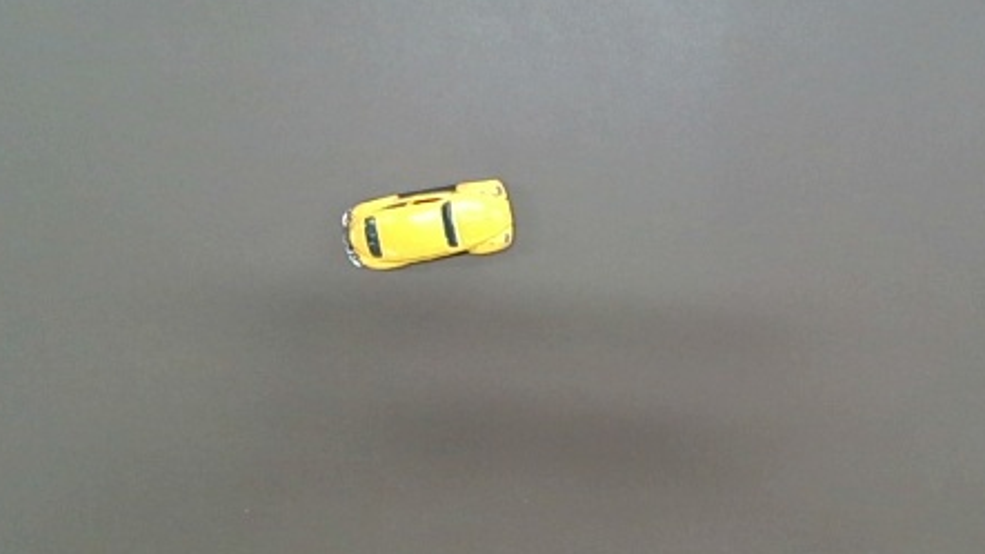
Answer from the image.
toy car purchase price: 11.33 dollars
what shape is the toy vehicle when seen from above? it's a long, rounded oblong.
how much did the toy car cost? the toy car cost 11.33 dollars.
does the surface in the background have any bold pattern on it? no, it's a plain surface with just some soft, blurry shadows.
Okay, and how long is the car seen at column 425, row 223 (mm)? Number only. 107
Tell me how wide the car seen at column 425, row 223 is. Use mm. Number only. 42
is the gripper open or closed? can't tell, no gripper in view
